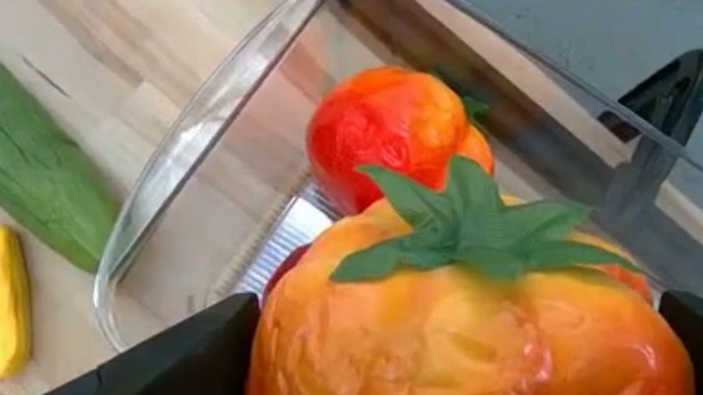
### What forward advance puts the fingertips level with the small yellow chilli at [8, 286] (cm)? A rough figure will do. Digits only.
13

### lateral delta fingertips to the small yellow chilli at [8, 286]
I need it in cm. A rough figure will do.
left 18

